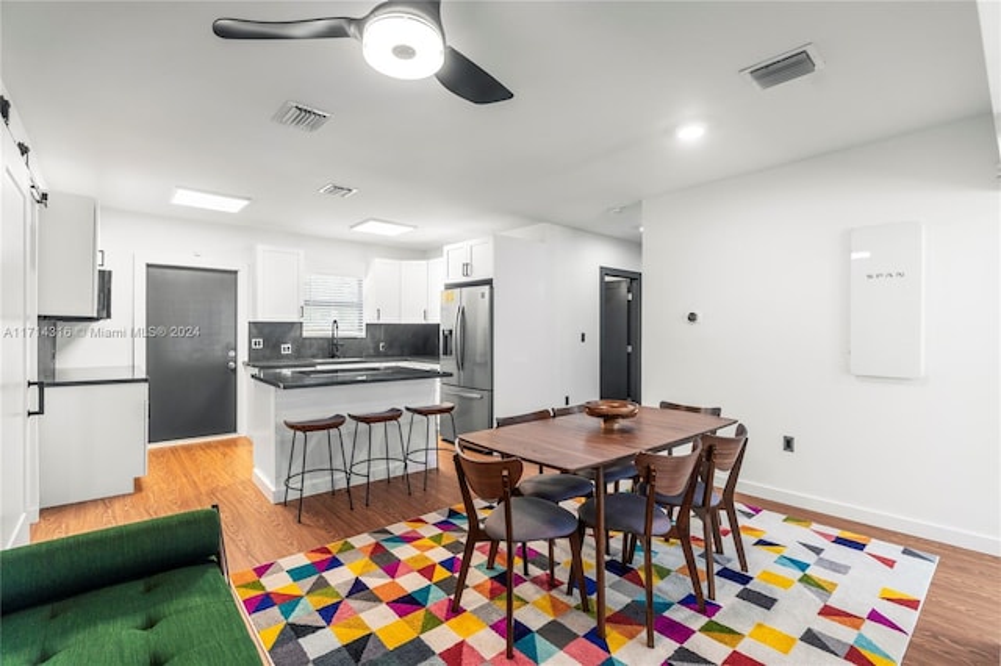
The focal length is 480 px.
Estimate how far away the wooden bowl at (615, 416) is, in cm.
273.4
